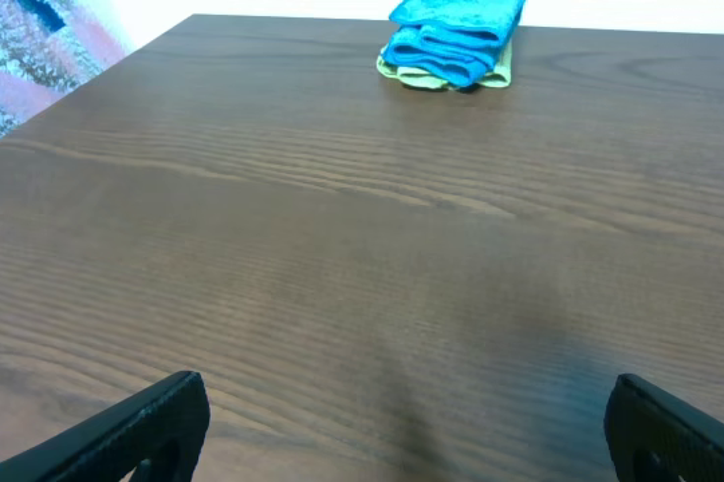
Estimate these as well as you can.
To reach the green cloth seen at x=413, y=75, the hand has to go right.
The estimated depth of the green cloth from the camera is 437 millimetres.
